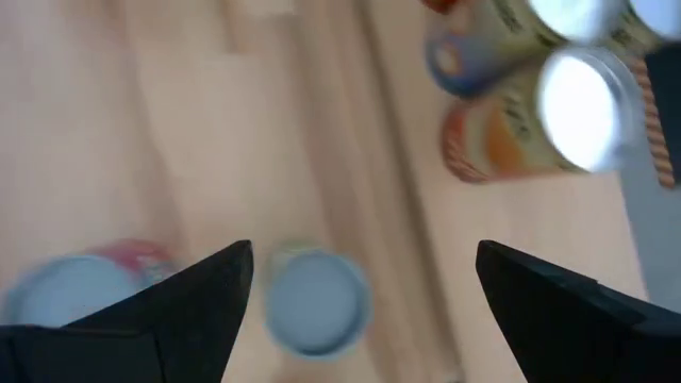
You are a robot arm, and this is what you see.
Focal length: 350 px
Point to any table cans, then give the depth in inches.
<314, 298>, 7.8 inches

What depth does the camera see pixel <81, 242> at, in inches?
9.5 inches

